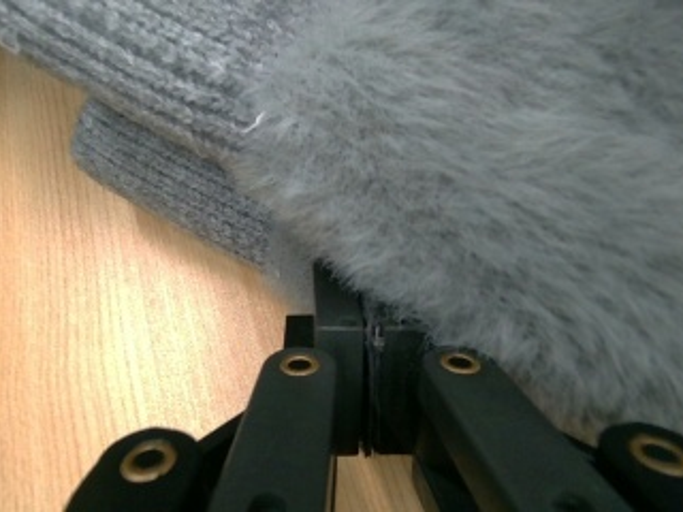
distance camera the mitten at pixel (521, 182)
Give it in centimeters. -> 7.8
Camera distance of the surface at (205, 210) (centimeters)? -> 12.1
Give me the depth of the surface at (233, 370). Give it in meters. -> 0.115
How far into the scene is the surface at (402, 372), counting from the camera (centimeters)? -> 7.7
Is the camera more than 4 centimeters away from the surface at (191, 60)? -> Yes
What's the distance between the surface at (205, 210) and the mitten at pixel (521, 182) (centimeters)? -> 7.8
